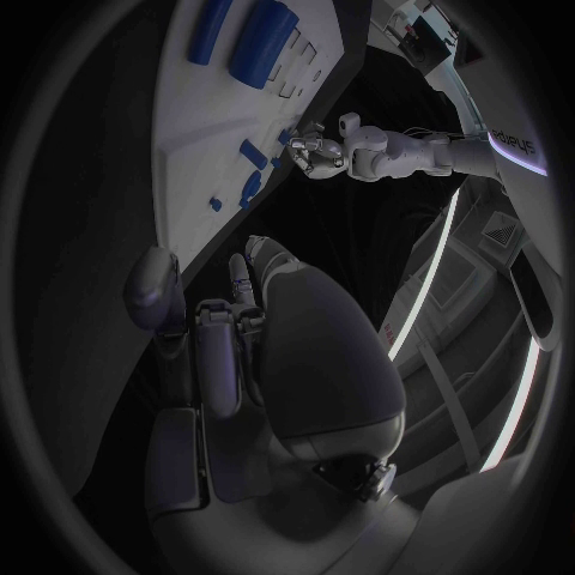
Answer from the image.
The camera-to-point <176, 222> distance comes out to 137 mm.
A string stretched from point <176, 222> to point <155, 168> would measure 56 mm.
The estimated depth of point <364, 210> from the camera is 920 mm.
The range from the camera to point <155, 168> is 86 mm.
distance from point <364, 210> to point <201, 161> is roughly 1045 mm
